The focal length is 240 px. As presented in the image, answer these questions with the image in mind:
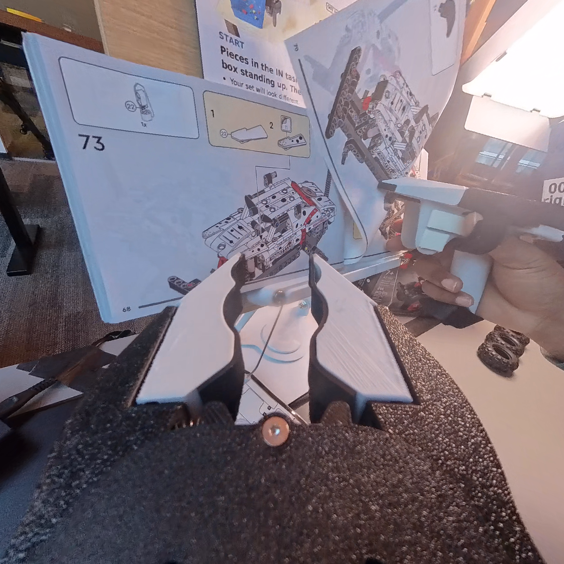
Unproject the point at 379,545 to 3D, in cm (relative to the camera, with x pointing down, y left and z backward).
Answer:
(4.2, -1.6, -3.8)

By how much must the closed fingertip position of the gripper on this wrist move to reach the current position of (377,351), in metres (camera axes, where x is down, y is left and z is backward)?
(0.037, -0.031, 0.077)

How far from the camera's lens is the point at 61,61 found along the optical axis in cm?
10.0

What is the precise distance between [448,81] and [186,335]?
1.044 feet

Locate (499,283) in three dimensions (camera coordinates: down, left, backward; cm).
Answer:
(0.1, -19.9, -21.6)

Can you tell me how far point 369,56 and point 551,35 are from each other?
37.7 centimetres

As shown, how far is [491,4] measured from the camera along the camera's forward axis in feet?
1.008

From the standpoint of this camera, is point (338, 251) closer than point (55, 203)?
Yes

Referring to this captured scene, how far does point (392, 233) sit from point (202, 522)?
28.3 centimetres

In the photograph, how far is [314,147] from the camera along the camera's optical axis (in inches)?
7.11

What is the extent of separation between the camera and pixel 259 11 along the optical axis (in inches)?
5.77

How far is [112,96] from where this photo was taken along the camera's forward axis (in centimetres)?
11.1

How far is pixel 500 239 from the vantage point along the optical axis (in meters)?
0.191

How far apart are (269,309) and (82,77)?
1.084ft

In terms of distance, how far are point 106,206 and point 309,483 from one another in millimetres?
141

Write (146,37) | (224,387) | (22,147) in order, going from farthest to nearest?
1. (22,147)
2. (146,37)
3. (224,387)

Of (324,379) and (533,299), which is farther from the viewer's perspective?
(533,299)

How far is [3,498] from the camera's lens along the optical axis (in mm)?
176

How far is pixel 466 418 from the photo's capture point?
0.059m

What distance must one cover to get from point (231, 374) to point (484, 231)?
0.226 metres

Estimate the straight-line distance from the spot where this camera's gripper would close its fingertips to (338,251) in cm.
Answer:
8.7

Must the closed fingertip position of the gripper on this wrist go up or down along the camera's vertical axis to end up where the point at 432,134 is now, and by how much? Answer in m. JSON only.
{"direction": "up", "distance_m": 0.266}

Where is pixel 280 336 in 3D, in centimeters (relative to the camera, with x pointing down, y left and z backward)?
(8.1, 0.3, -35.3)

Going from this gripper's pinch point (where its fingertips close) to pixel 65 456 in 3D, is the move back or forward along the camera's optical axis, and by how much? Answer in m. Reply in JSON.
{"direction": "back", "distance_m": 0.101}

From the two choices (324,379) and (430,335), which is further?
(430,335)

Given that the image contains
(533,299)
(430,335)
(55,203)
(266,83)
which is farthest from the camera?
(55,203)

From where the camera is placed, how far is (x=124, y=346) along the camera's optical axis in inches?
11.65
